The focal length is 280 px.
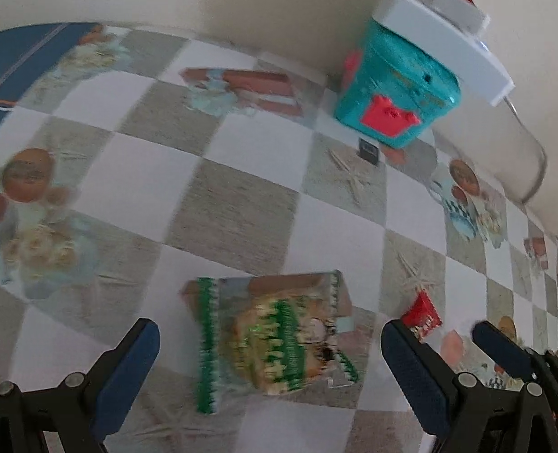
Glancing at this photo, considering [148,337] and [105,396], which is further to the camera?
[148,337]

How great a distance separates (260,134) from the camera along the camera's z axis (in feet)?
0.63

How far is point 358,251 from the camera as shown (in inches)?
6.95

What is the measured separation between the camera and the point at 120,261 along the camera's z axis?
0.428 feet

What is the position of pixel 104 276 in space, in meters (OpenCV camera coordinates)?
(-0.092, 0.026, 0.125)

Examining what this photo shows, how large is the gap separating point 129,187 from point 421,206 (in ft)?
0.72

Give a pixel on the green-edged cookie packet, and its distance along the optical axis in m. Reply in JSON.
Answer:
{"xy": [274, 345], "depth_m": 0.117}

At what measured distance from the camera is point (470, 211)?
0.24m

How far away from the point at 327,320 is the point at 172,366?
0.266 feet

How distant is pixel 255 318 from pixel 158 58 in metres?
0.23

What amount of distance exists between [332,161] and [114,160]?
15.2 centimetres

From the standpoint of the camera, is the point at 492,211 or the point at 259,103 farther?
the point at 492,211

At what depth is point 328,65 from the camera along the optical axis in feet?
0.78

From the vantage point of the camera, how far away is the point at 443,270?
7.69 inches

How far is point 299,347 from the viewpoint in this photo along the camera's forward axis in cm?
12.0

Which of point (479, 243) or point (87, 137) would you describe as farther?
point (479, 243)

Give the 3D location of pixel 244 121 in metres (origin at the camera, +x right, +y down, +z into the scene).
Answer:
(-0.025, -0.077, 0.192)

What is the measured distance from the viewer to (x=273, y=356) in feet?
0.38
